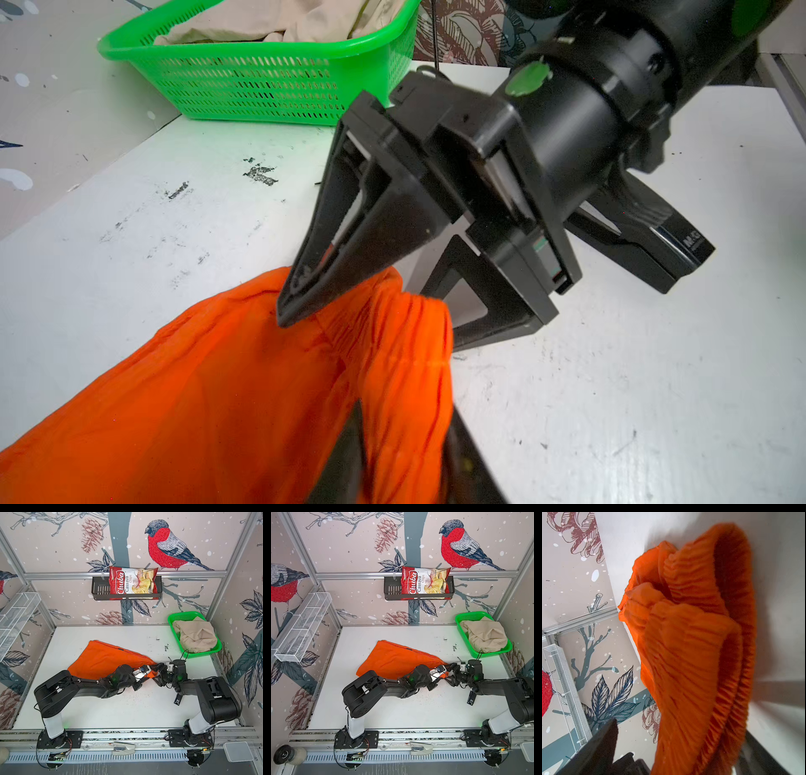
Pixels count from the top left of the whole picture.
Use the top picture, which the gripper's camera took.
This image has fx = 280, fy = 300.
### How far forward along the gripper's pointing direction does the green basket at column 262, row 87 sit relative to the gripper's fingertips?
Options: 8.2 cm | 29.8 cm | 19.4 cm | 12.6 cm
29.8 cm

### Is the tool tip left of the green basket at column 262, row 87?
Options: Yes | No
No

